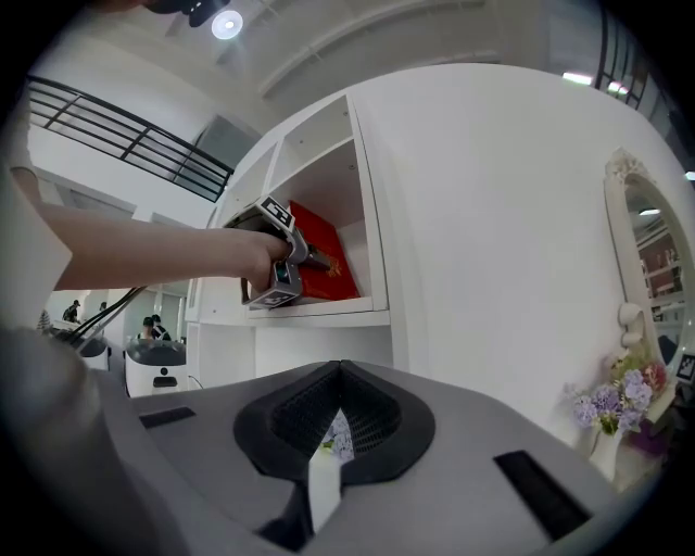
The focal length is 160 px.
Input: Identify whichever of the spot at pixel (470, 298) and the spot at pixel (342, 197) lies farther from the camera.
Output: the spot at pixel (342, 197)
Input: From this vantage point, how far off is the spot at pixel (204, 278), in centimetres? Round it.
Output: about 54 centimetres
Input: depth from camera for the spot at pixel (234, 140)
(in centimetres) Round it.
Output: about 217 centimetres
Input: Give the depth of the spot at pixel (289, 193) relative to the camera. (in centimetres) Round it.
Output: about 38 centimetres
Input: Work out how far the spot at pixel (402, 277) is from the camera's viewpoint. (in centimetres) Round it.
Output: about 16 centimetres
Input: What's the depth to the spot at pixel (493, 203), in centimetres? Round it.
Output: about 31 centimetres
